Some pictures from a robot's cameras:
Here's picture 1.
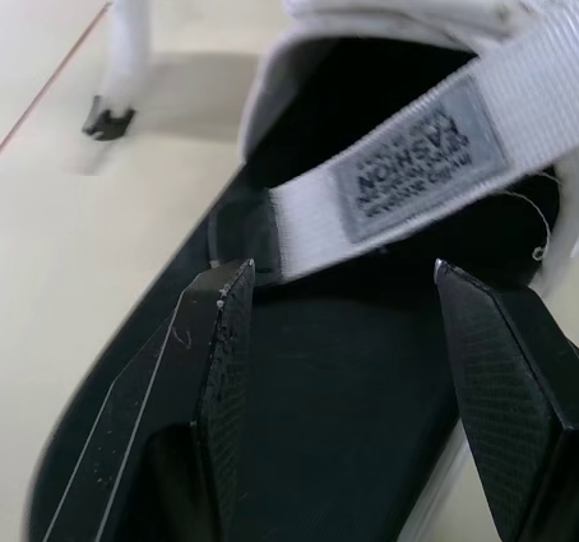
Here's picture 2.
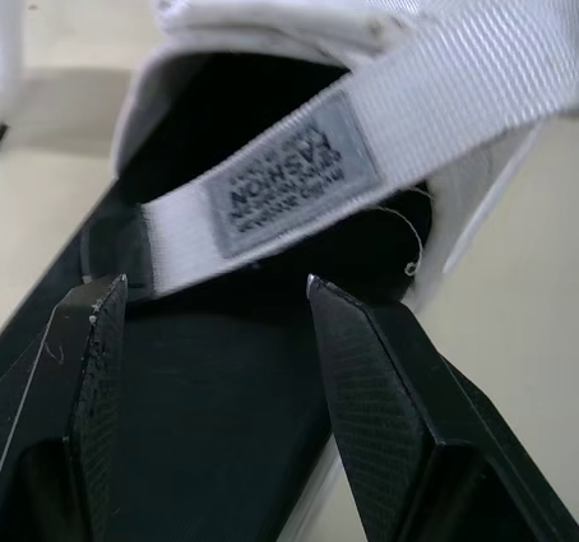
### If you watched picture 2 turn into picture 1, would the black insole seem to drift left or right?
right

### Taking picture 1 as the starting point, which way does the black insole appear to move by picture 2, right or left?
left

